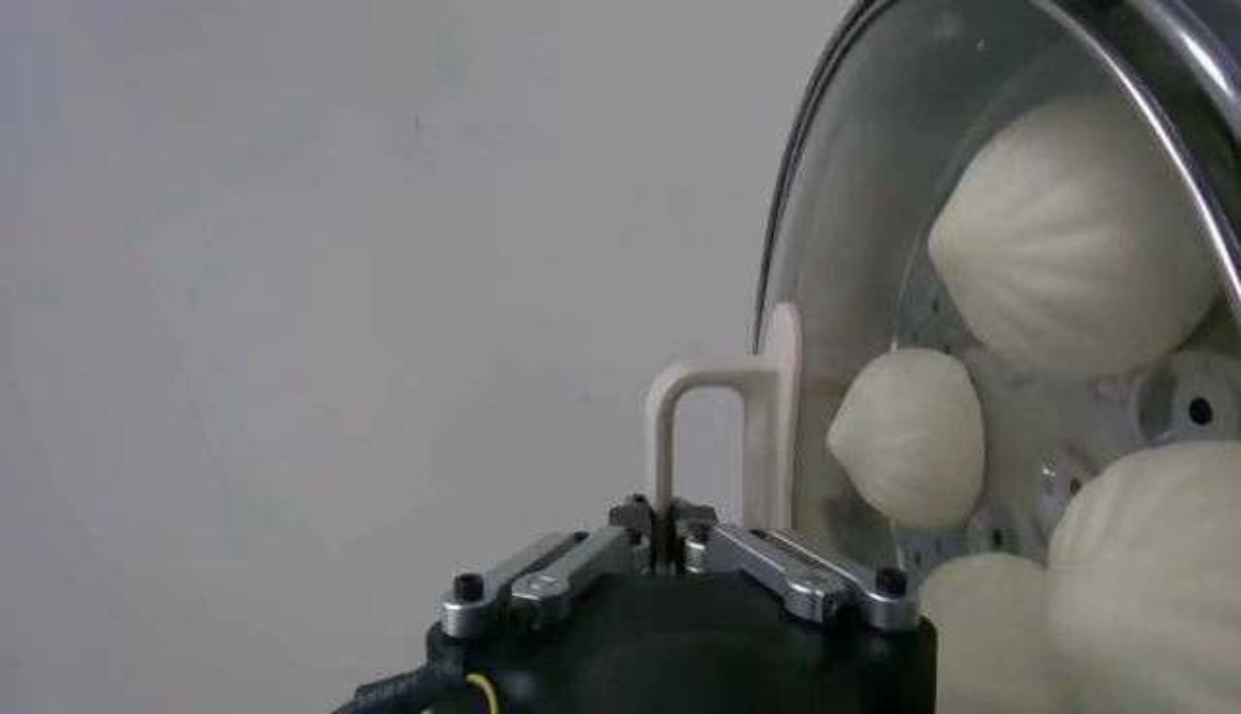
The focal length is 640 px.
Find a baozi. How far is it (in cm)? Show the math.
Position in the image: (906, 427)
Edges: (904, 350), (904, 524)
Apparent size = 524 - 350 = 174 px
Physical size ≈ 7.7 cm
Distance = focal length * physical size / apparent size = 640 * 7.7 / 174 = 28.3 cm
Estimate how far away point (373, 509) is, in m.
0.554
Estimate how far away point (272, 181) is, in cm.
50.9
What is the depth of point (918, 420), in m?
0.256
